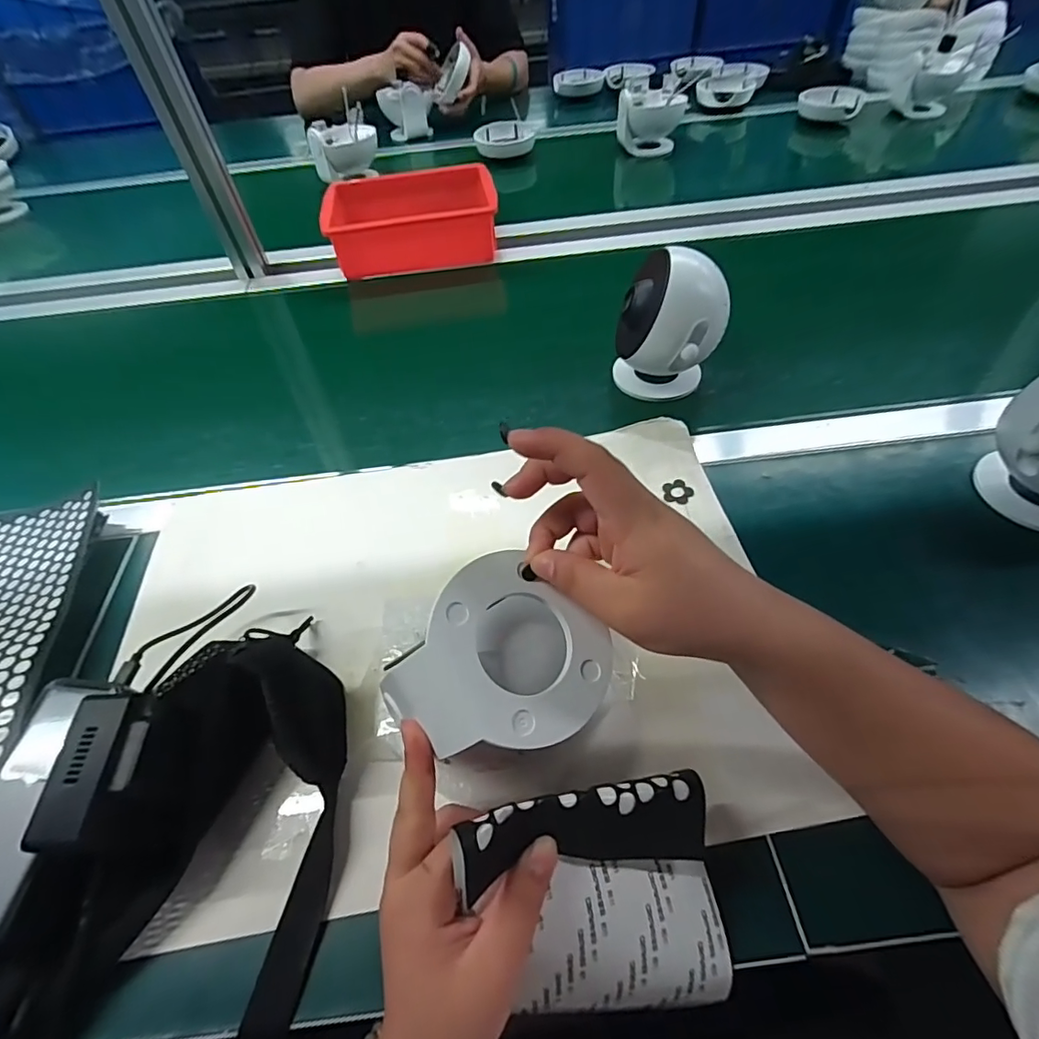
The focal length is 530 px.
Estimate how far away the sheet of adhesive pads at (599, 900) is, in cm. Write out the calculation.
Endpoints: (460, 909), (707, 870)
Physical size: about 12.1 cm
Size in pixels = sqrt((707 - 460)^2 + (909 - 870)^2) = 250 px
Distance from the camera = focal length * physical size / size in pixels = 530 * 12.1 / 250 = 25.7 cm
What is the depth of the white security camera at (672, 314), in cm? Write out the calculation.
Endpoints: (695, 249), (645, 401)
Physical size: about 16.0 cm
Size in pixels = sqrt((695 - 645)^2 + (401 - 249)^2) = 160 px
Distance from the camera = focal length * physical size / size in pixels = 530 * 16.0 / 160 = 53.0 cm
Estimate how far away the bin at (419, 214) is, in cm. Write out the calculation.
Endpoints: (319, 228), (498, 204)
Physical size: about 26.8 cm
Size in pixels = sqrt((498 - 319)^2 + (228 - 204)^2) = 181 px
Distance from the camera = focal length * physical size / size in pixels = 530 * 26.8 / 181 = 78.5 cm
